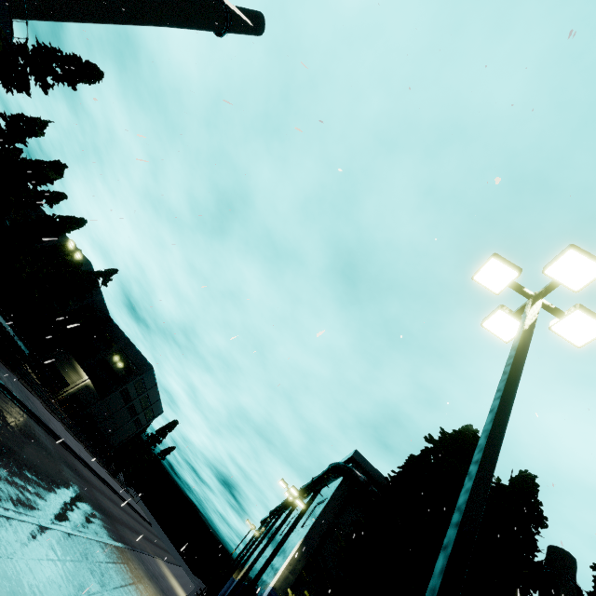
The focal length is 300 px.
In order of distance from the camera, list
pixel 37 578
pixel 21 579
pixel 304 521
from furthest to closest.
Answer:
pixel 304 521
pixel 37 578
pixel 21 579

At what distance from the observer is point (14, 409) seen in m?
19.0

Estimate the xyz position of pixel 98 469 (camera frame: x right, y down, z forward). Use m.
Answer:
(-26.58, 22.86, 39.66)

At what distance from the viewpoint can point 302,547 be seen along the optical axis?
2072cm

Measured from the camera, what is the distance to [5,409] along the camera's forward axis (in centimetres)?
1686

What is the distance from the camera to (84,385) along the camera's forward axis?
1893 inches

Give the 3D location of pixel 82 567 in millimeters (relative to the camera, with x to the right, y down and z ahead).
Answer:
(-7709, 9641, 10656)

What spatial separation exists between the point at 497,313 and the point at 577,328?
4.47 ft

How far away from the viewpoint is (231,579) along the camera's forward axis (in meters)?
40.4

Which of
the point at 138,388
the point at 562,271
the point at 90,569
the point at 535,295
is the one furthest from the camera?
the point at 138,388

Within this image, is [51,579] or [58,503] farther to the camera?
[58,503]

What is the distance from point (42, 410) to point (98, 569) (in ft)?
72.9

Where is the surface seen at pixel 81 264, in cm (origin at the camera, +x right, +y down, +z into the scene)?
(-3283, -515, 4519)

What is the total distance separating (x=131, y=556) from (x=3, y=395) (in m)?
14.0

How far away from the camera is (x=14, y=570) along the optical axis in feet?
21.8

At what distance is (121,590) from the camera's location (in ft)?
43.4

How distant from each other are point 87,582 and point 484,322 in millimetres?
15072

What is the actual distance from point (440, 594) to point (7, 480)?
47.7 ft

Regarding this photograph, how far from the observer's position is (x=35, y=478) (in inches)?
541

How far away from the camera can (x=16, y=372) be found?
2789cm

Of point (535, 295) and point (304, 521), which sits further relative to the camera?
point (304, 521)

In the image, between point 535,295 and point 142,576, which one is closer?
point 535,295

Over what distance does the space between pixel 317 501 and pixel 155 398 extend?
53.7 meters
